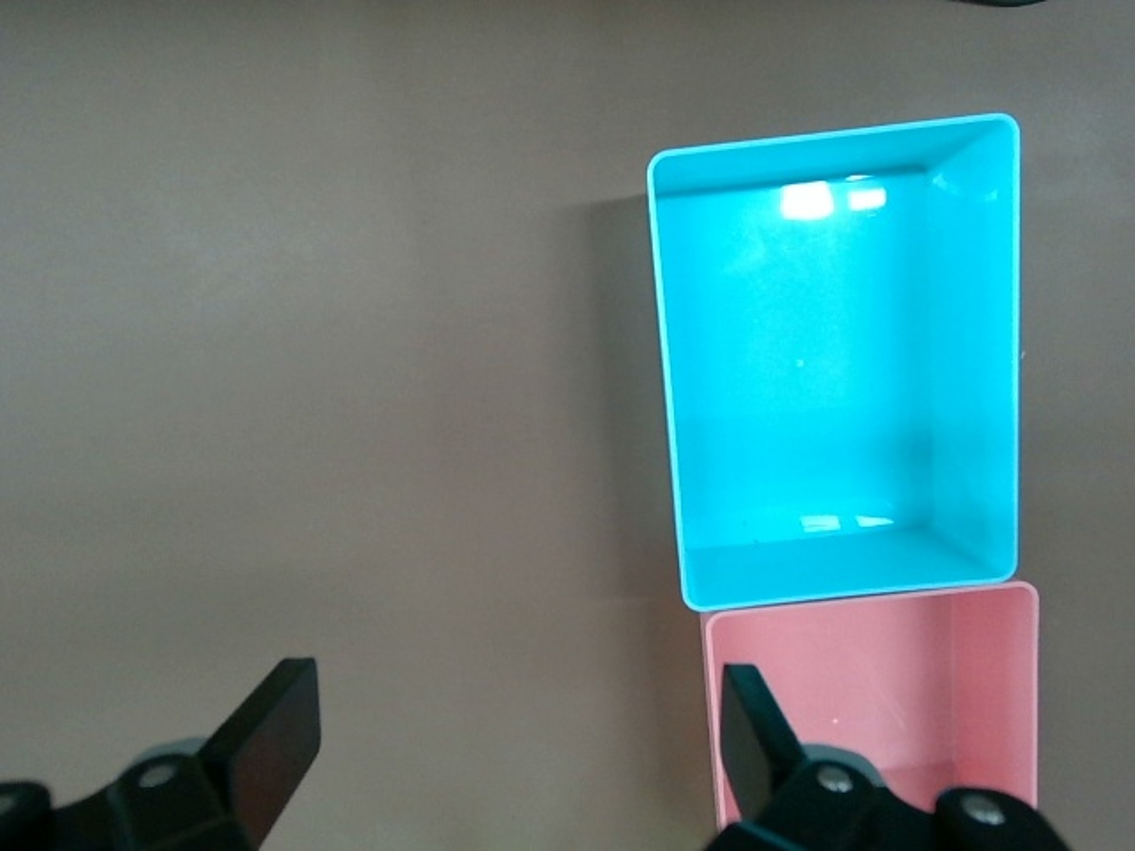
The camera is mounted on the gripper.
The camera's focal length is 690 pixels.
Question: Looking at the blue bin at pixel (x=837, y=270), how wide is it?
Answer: 25.2 cm

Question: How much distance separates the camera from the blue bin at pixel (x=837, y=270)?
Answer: 55.5 cm

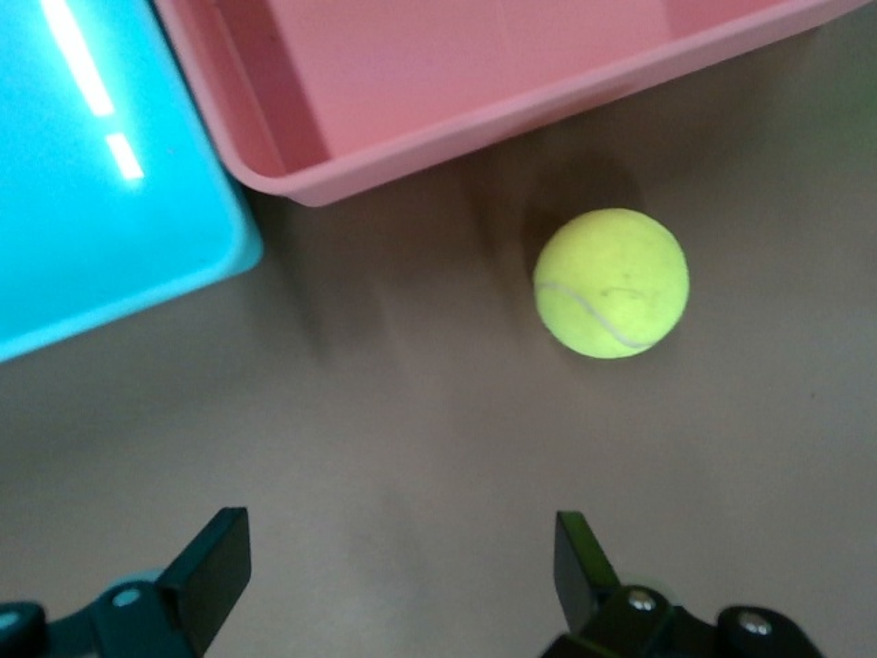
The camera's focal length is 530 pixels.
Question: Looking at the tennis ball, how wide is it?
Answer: 6.4 cm

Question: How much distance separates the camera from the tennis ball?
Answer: 21.5 cm

